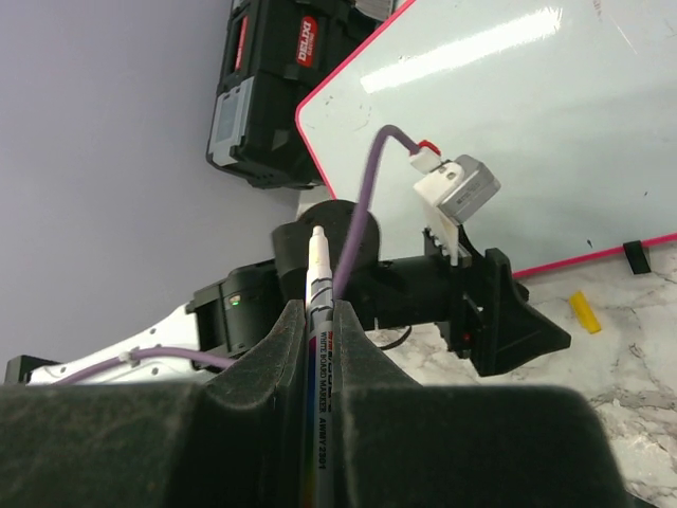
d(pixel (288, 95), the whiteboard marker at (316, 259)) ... 53.3 cm
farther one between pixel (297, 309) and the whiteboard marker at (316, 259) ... The whiteboard marker at (316, 259)
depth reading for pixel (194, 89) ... 75.9 cm
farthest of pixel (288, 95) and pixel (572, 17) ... Pixel (288, 95)
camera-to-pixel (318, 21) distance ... 64.3 cm
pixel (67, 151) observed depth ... 65.5 cm
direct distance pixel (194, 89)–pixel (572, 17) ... 64.0 cm
